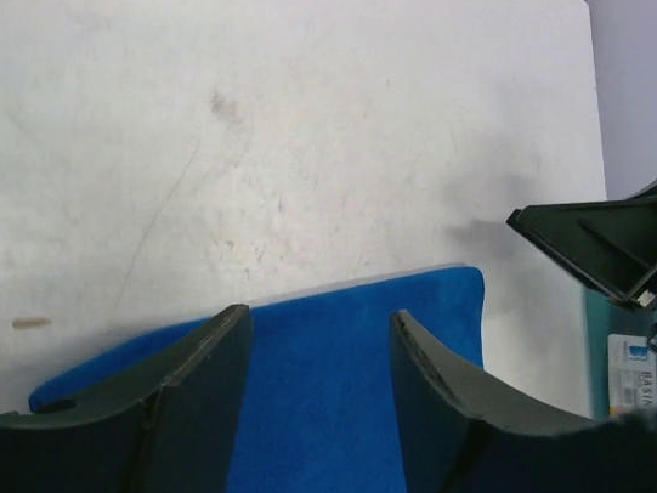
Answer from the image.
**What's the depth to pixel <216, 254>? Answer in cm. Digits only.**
23.0

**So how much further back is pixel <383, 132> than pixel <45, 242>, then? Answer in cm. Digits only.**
14.7

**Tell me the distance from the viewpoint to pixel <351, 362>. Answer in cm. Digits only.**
27.7

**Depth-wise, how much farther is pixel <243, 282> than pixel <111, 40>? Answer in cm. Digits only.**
3.4

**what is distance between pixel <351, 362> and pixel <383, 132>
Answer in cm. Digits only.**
15.4

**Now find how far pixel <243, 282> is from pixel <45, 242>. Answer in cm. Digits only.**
8.9

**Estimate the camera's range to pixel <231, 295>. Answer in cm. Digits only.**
23.3

